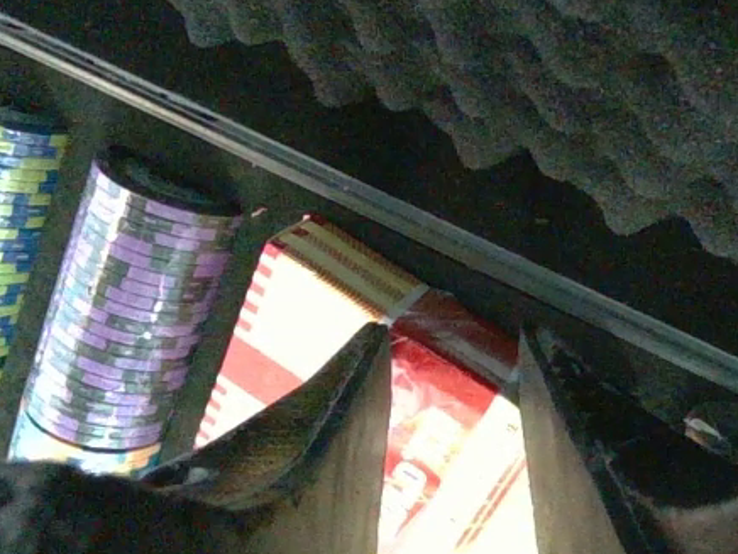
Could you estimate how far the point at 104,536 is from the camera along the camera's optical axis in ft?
0.134

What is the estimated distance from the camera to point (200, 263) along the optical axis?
179 mm

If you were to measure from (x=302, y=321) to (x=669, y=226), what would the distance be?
3.13 inches

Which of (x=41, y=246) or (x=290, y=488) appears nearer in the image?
(x=290, y=488)

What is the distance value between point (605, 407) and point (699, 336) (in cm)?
6.4

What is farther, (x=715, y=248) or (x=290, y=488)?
(x=715, y=248)

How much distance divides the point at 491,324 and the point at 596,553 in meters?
0.091

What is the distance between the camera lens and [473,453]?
15.2cm

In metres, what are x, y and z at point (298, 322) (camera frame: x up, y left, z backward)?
(-0.010, 0.014, -0.160)

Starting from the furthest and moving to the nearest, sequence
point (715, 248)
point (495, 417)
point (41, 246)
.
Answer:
point (41, 246) > point (495, 417) > point (715, 248)

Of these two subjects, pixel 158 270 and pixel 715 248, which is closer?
pixel 715 248

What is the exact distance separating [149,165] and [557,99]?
114 mm

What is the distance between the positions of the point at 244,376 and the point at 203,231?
0.035 m

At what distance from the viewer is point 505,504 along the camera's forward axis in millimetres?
153

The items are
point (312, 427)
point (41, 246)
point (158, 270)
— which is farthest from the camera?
point (41, 246)

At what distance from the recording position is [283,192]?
6.91 inches

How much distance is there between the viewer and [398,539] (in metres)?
0.166

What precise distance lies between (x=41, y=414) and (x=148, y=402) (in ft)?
0.085

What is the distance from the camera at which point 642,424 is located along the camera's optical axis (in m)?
0.087

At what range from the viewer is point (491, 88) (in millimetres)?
119

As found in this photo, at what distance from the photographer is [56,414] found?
0.190m

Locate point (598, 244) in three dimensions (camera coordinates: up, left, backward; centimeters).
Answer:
(0.7, -4.8, -14.7)

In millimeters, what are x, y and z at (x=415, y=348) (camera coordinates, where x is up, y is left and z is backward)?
(-14, -10, -149)
